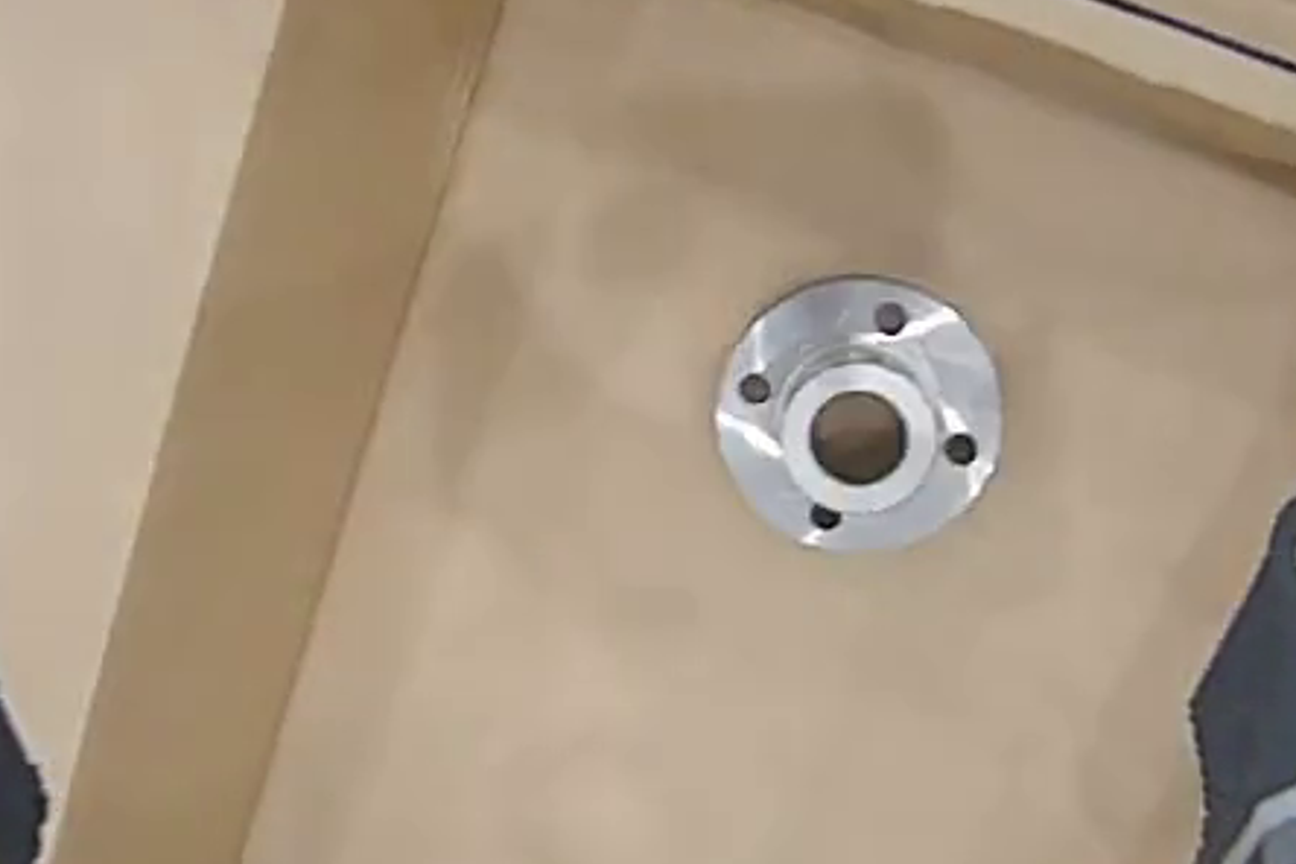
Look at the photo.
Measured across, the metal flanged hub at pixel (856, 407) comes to 5.7 centimetres.
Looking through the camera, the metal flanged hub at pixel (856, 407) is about 28.3 centimetres away.
